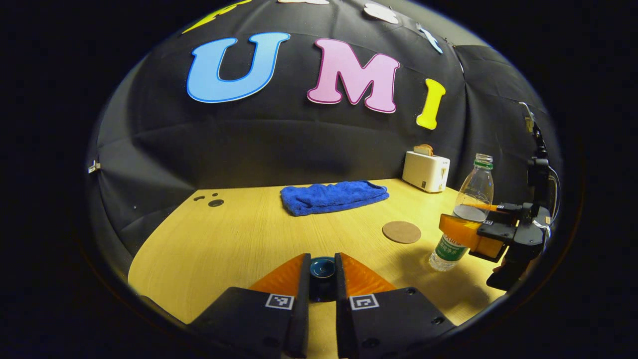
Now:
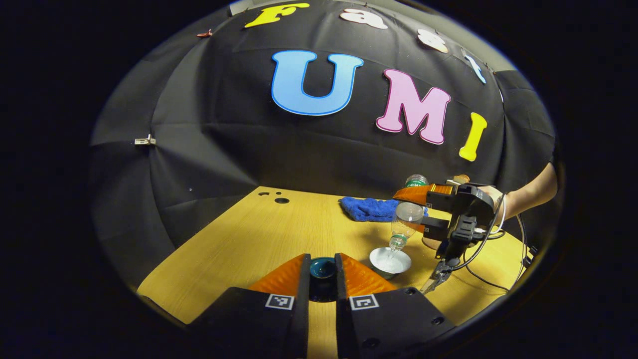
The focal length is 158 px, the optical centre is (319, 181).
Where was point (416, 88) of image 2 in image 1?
[356, 55]
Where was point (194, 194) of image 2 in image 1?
[139, 211]
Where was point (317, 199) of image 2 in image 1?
[255, 195]
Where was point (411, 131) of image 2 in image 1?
[354, 101]
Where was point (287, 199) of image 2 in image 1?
[222, 200]
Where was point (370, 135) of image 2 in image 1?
[303, 112]
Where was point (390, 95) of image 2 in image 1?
[323, 64]
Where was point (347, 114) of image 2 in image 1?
[272, 92]
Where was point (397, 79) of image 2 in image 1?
[331, 47]
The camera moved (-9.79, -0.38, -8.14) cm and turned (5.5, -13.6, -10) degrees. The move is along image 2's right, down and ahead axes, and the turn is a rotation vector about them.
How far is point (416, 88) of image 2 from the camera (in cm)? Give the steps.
Match in image 1: (356, 55)
Lens distortion: too large to triangulate
Depth by eye: about 44.8 cm
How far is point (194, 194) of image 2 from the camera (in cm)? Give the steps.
Match in image 1: (139, 211)
Lens distortion: too large to triangulate
Depth by eye: about 53.8 cm
